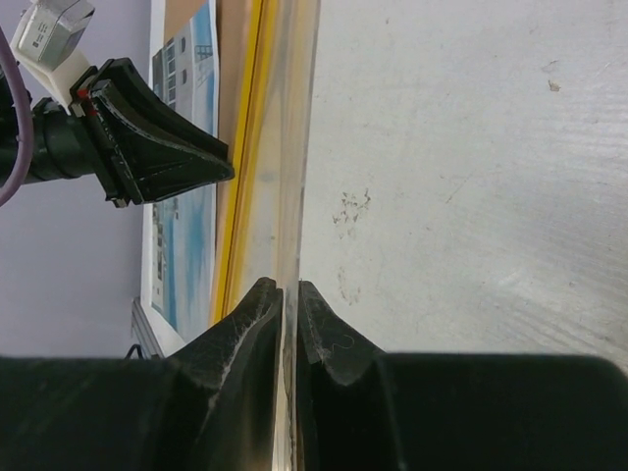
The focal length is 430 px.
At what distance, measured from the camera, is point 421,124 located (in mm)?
212

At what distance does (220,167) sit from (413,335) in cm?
21.2

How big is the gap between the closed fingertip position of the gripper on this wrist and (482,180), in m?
0.099

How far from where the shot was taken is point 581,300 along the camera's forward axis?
0.153 meters

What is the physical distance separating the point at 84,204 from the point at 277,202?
55.5cm

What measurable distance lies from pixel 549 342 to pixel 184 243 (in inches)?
18.37

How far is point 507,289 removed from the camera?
0.579ft

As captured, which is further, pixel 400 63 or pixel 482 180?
pixel 400 63

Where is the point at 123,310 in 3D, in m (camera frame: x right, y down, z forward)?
(-0.389, 0.153, 0.847)

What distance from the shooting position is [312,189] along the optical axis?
0.293 meters

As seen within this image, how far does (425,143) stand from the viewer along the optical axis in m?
0.210

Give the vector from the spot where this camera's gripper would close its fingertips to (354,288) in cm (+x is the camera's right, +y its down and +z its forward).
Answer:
(3.5, 1.4, 11.0)

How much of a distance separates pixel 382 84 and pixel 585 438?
22.5 cm

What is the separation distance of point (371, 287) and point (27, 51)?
0.869ft

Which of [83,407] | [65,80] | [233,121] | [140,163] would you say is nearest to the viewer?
[83,407]

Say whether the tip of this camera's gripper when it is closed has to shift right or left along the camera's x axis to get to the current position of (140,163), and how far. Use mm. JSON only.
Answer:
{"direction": "left", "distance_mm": 126}

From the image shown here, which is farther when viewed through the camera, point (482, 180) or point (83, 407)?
point (482, 180)

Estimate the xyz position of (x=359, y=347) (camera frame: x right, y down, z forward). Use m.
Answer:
(0.009, 0.023, 0.086)

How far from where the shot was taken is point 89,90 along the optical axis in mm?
292

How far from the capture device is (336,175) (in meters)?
0.271

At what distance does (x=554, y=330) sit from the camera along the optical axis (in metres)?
0.161

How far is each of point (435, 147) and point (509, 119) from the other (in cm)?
3.8

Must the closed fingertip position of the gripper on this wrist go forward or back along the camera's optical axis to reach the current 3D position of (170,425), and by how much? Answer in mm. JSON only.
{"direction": "back", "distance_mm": 109}

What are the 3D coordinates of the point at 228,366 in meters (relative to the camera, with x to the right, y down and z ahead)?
(-0.015, 0.022, 0.072)

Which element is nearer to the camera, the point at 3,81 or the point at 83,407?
the point at 83,407

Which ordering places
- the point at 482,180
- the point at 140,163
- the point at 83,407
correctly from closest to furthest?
the point at 83,407 → the point at 482,180 → the point at 140,163

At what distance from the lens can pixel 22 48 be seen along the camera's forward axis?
26.2cm
